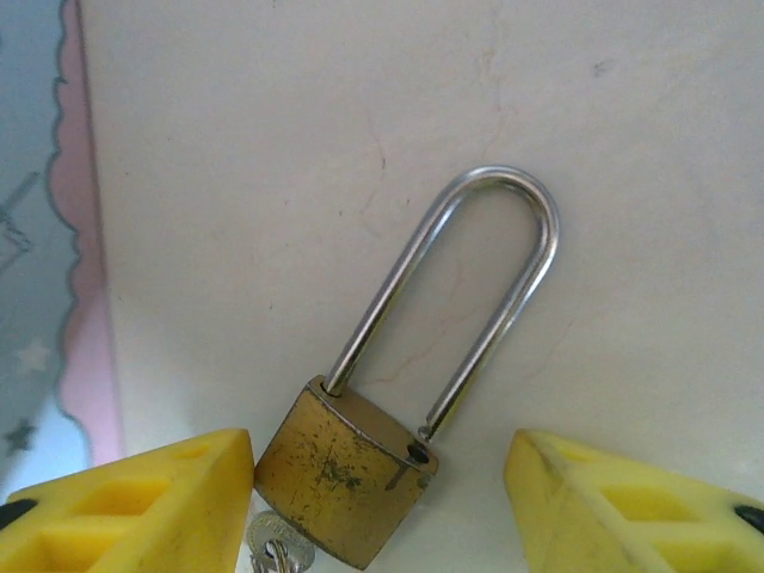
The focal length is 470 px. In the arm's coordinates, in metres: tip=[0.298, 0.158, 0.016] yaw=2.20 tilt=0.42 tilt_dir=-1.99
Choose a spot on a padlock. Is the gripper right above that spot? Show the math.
Padlock: pixel (338, 468)
Spot straight below the gripper: (386, 454)
Gap right in the image ≈ -0.007 m
Gap up in the image ≈ 0.000 m
Image right, in the arm's axes = (cos(yaw), sin(yaw)) = (cos(2.20), sin(2.20)) = (-0.589, 0.808)
Image up, in the arm's axes = (-sin(yaw), cos(yaw)) = (-0.808, -0.589)
Move = gap right × image right + gap up × image up = -0.007 × (-0.589, 0.808) + 0.000 × (-0.808, -0.589) = (0.004, -0.006) m
New position = tip + move = (0.298, 0.158) + (0.004, -0.006) = (0.302, 0.152) m
Length of the move = √(0.004² + (-0.006)²) = 0.007 m
Lined up (within 0.02 m)? 0.007 < 0.02, so yes
